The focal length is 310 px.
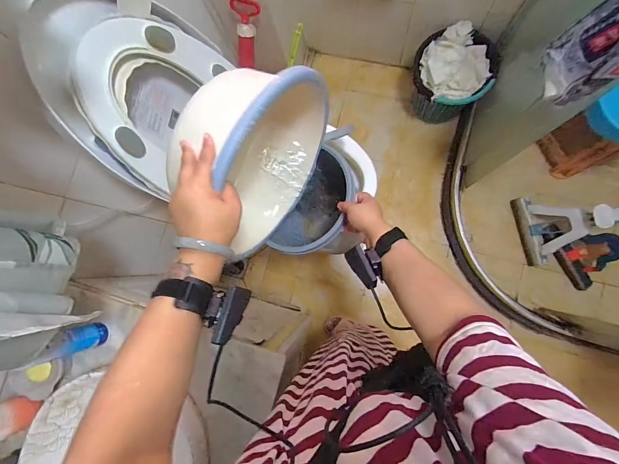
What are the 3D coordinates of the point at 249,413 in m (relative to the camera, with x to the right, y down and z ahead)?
(-0.122, 0.368, 0.626)

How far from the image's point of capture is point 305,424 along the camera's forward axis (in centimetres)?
42.6

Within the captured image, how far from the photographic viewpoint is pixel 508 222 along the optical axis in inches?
53.31

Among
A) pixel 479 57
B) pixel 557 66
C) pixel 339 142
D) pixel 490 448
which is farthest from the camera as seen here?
pixel 479 57

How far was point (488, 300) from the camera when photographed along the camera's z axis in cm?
130.5

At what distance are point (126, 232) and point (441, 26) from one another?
4.494 ft

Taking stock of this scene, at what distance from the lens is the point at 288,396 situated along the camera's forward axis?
550 mm

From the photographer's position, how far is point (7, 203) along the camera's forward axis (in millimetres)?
623

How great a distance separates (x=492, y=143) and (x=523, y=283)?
0.640 m

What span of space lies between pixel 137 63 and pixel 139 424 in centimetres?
64.6

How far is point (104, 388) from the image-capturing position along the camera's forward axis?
274 mm

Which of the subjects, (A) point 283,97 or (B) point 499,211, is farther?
(B) point 499,211

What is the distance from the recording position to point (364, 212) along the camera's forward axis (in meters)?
0.562

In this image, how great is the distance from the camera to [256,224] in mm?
713

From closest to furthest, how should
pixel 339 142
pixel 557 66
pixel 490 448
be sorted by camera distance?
pixel 490 448 → pixel 557 66 → pixel 339 142

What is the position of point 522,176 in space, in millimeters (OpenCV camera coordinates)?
(936, -244, 1348)

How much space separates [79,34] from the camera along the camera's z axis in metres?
0.547

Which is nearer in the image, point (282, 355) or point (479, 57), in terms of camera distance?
point (282, 355)

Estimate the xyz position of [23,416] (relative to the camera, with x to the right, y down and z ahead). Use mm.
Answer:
(-616, 399, 669)

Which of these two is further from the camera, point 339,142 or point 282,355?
point 339,142

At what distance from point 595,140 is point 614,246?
39.2 centimetres

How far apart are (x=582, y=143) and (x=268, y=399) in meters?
1.408

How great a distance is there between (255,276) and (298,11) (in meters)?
1.093
